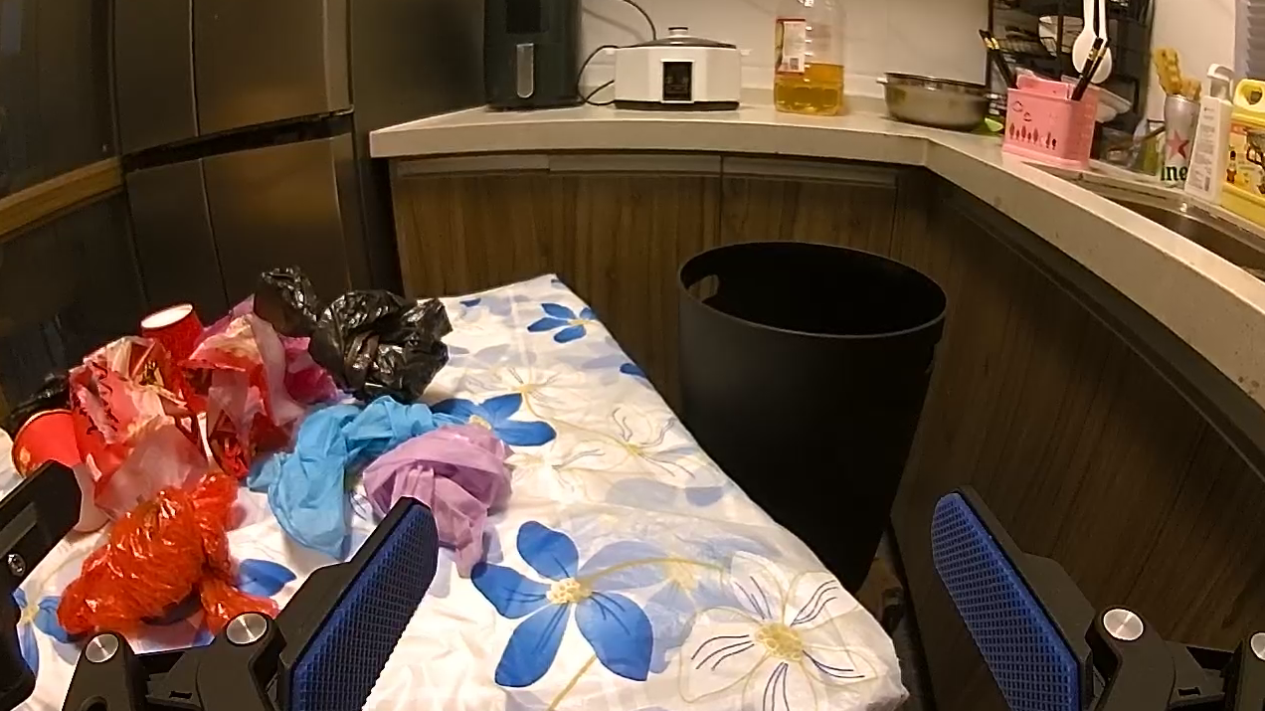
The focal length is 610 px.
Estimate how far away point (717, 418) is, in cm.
44.6
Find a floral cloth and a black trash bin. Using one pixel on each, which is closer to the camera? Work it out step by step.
Floral cloth: pixel (646, 671), depth ≈ 24.0 cm
Black trash bin: pixel (807, 348), depth ≈ 38.4 cm
Depths: 24.0 < 38.4
Closer to the camera: floral cloth
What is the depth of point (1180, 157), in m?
0.782
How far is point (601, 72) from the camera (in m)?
1.337
